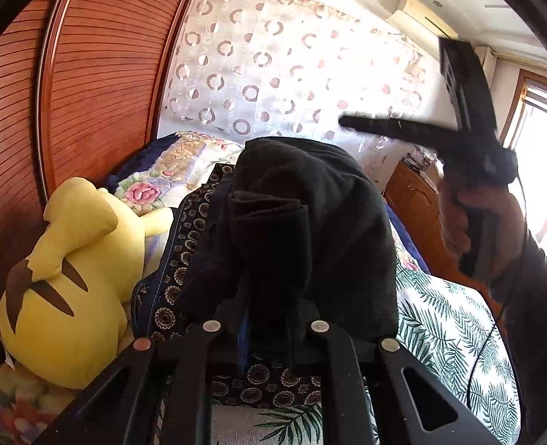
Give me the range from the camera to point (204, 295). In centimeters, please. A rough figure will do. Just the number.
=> 12
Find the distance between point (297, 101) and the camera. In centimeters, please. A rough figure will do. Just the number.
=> 172
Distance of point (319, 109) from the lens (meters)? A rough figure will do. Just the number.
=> 1.76
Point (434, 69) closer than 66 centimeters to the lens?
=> No
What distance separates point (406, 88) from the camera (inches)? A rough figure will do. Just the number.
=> 61
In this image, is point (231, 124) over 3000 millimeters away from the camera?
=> No
